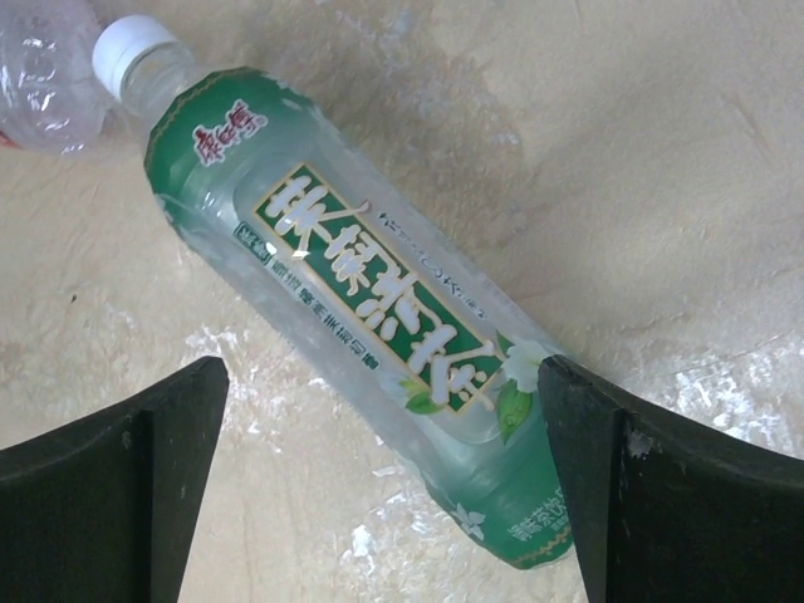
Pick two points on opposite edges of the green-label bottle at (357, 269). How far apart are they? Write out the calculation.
Physical size: about 5.3 cm
Edges: (288, 337), (417, 212)
Size in pixels = sqrt((417 - 288)^2 + (337 - 212)^2) = 180 px
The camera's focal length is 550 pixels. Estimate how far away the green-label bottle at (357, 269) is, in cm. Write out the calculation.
Distance = focal length * physical size / size in pixels = 550 * 5.3 / 180 = 16.2 cm
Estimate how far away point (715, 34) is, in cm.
16.8
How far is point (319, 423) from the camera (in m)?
0.24
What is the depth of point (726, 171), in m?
0.17
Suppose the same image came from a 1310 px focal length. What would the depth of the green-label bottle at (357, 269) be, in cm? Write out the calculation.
Distance = focal length * physical size / size in pixels = 1310 * 5.3 / 180 = 38.6 cm
